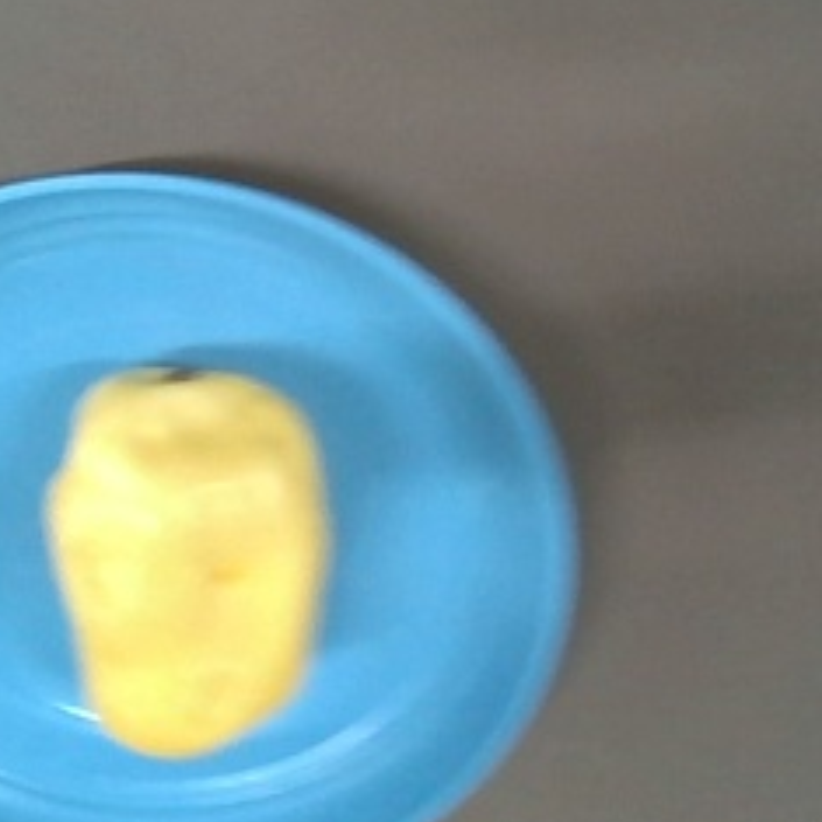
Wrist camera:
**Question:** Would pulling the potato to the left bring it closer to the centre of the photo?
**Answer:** No.

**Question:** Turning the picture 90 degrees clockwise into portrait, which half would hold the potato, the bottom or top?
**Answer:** Top.

